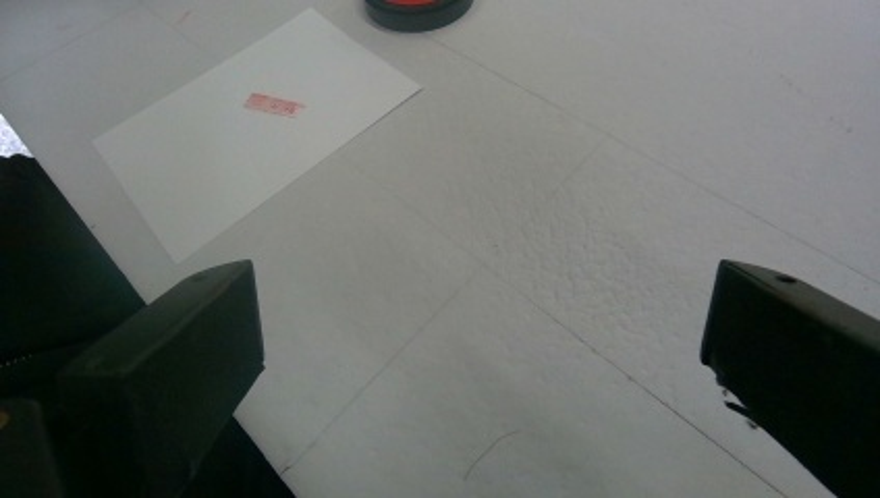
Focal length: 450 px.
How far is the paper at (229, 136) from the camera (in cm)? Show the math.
Physical span ≈ 14.5 cm
Opposite edges: (135, 202), (358, 46)
Span in the image = sqrt((358 - 135)^2 + (202 - 46)^2) = 272 px
Depth = focal length * physical span / span in the image = 450 * 14.5 / 272 = 24.0 cm
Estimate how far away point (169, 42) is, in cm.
27.7
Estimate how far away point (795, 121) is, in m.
0.21
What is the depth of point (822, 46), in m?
0.23
